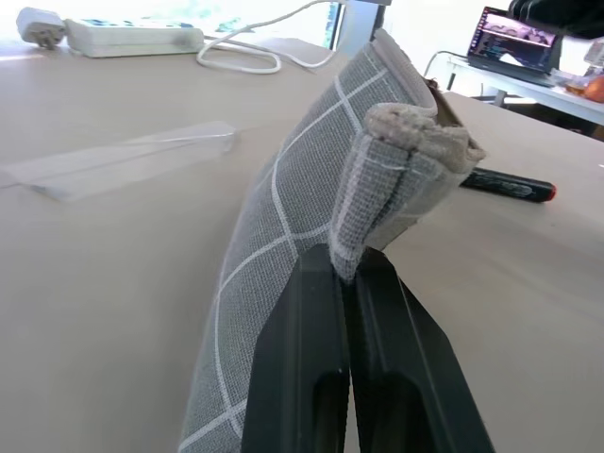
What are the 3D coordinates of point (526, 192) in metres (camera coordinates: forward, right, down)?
(0.327, 0.195, -0.029)

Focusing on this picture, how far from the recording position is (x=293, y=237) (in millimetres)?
113

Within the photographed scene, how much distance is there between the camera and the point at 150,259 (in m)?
0.179

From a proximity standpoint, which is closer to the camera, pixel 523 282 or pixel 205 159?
pixel 523 282

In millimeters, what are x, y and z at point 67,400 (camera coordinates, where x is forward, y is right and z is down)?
(116, -75, 55)

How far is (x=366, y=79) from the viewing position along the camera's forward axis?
12.4 cm

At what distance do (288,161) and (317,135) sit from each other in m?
0.013

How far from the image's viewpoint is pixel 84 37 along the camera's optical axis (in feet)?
1.459

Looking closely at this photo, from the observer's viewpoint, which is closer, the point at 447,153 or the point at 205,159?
the point at 447,153

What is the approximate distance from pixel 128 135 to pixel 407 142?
27.7cm

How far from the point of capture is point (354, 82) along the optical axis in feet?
0.415

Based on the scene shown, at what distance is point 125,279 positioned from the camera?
0.540ft

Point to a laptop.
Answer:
(513, 39)

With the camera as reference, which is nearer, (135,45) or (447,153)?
(447,153)

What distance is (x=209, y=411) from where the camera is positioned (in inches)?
4.06

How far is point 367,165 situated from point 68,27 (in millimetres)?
538

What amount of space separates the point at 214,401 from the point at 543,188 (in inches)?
13.35

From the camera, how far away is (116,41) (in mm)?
455
